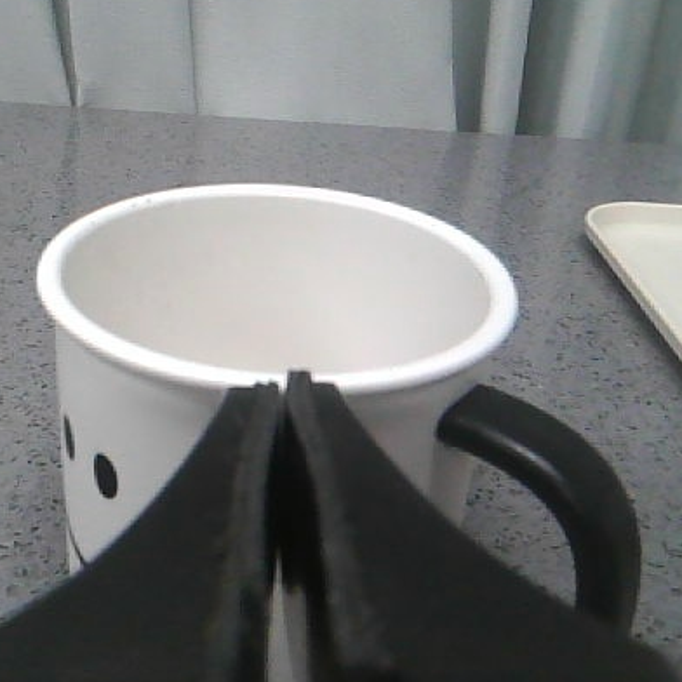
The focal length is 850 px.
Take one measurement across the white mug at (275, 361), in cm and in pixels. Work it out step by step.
Physical size ≈ 8.1 cm
Edge pixels: (59, 387), (507, 335)
Size in pixels = √((507 − 59)² + (387 − 335)²) = 451 px
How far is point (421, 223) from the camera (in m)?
0.20
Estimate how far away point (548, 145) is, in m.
0.59
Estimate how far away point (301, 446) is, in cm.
9.7
